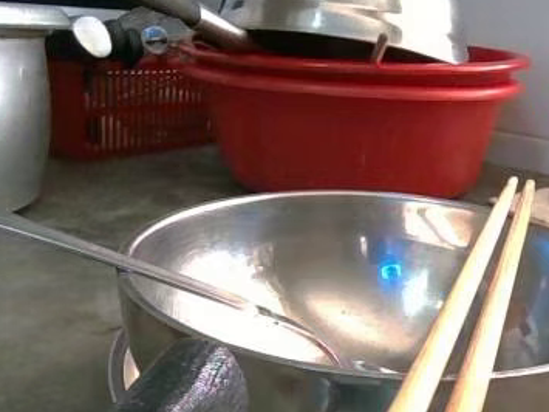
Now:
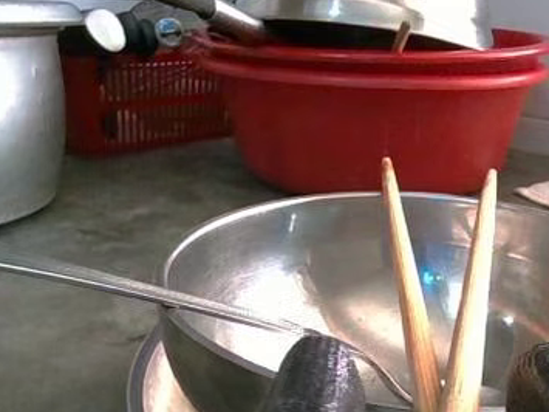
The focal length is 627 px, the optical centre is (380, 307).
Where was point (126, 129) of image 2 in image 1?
[109, 135]
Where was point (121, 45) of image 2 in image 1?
[107, 52]
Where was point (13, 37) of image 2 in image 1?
[1, 39]
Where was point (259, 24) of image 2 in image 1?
[242, 33]
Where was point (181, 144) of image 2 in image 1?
[164, 151]
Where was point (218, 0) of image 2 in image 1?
[204, 9]
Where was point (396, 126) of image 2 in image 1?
[374, 134]
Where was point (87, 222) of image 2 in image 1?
[69, 221]
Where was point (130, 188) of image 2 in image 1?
[113, 190]
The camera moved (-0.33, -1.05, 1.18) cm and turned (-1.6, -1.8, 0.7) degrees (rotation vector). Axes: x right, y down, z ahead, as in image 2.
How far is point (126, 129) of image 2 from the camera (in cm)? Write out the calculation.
Match in image 1: (109, 135)
Lens distortion: small
Without the rotation = (109, 135) rotated by (1.6, 1.8, -0.7) degrees = (128, 122)
Parallax in y = 122 - 129 = -7 px, too small to triangulate
Estimated depth ≈ 54.6 cm
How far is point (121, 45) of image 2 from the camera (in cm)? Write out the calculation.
Match in image 1: (107, 52)
Lens distortion: small
Without the rotation = (107, 52) rotated by (1.6, 1.8, -0.7) degrees = (124, 38)
Parallax in y = 38 - 45 = -7 px, too small to triangulate
Estimated depth ≈ 44.6 cm
